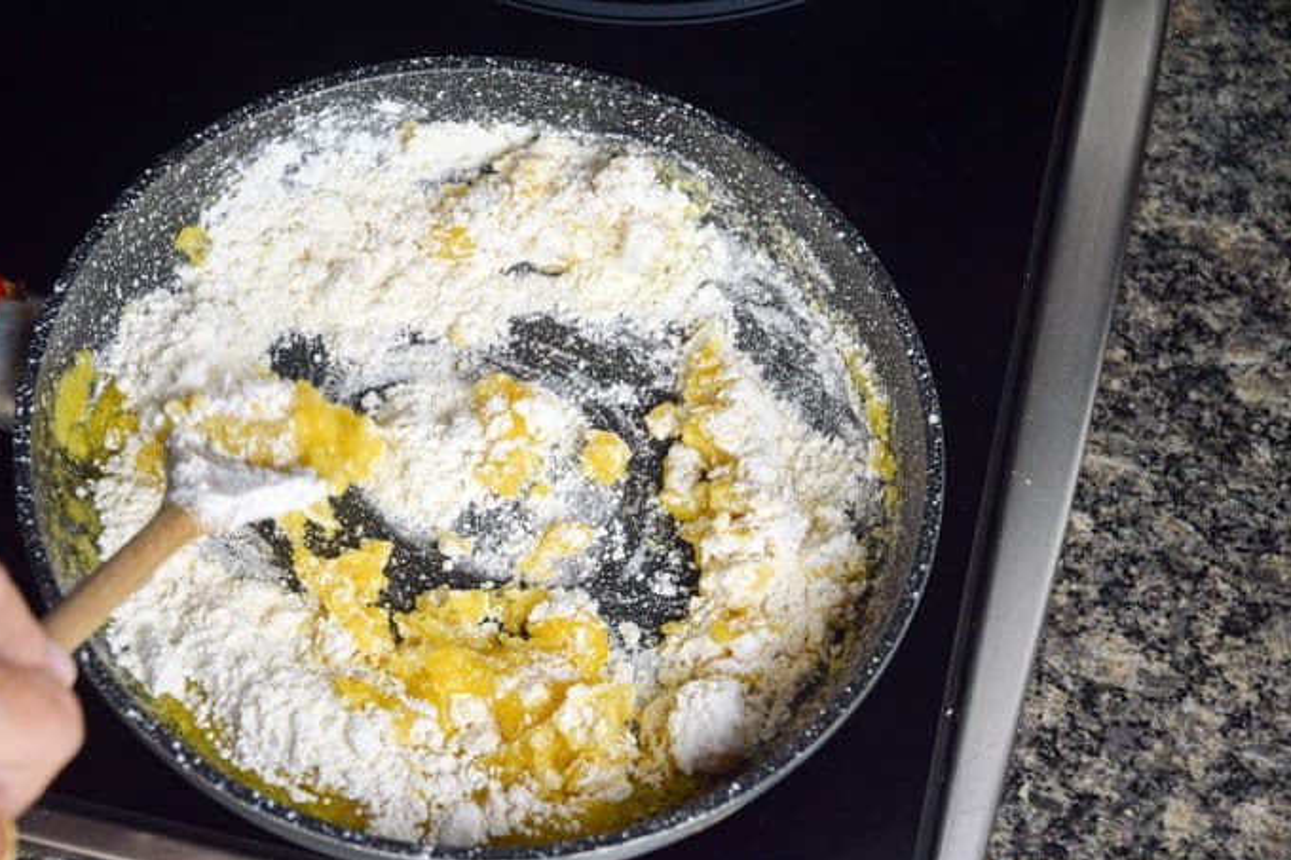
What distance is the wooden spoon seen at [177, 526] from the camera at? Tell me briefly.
I'd estimate 56 cm.
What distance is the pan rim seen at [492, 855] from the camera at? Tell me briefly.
Maybe 54 cm.
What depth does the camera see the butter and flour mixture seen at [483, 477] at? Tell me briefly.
I'd say 66 cm.
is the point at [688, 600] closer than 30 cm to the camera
No.
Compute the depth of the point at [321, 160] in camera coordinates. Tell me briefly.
The camera is 68 cm from the point at [321, 160].
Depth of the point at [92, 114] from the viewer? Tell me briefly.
Somewhere near 71 cm.
